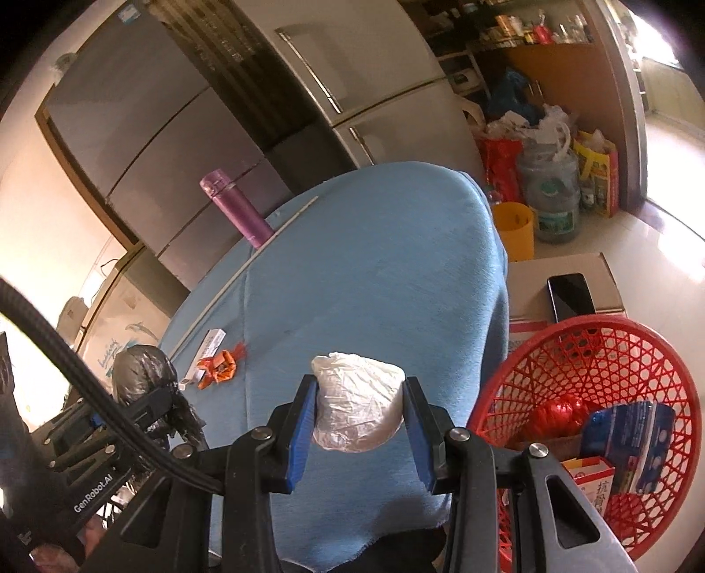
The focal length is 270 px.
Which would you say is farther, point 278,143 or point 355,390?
point 278,143

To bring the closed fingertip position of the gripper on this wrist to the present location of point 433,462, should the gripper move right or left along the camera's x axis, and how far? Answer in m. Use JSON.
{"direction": "right", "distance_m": 0.022}

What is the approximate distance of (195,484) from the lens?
51mm

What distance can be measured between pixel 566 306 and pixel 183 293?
59.41 inches

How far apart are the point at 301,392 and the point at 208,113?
0.94 metres

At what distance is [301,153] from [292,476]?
63.69 inches

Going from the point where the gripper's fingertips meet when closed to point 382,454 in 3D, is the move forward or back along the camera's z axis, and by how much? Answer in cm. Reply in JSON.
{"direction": "forward", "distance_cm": 4.7}

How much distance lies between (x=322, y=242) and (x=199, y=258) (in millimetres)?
700

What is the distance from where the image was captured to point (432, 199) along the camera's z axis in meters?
0.36

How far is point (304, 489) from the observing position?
0.600 feet

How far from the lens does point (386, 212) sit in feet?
1.33

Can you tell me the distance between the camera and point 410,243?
320mm

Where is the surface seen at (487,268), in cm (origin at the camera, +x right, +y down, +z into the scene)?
(12.4, -4.0, 23.4)

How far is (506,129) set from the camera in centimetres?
83.1

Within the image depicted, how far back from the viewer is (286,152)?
1316 mm

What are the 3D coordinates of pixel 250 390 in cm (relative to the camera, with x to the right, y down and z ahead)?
(-12.5, 9.4, 29.4)

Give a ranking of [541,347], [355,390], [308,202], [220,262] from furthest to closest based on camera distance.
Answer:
[220,262] > [308,202] > [541,347] > [355,390]

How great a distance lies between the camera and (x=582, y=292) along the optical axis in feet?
1.02

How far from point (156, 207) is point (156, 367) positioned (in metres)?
0.91

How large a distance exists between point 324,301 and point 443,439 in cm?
27.0

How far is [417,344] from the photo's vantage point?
0.22m

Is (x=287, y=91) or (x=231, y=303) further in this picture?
(x=287, y=91)

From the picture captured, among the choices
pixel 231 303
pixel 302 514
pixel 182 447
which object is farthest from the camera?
pixel 231 303

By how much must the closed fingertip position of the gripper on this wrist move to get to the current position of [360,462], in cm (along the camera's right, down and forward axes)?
(0.2, 7.6, 5.0)

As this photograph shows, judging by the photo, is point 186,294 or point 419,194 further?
point 186,294

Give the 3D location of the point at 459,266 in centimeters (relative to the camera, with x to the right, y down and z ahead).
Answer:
(10.2, -4.4, 25.4)

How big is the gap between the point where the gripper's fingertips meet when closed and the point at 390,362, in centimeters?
10.1
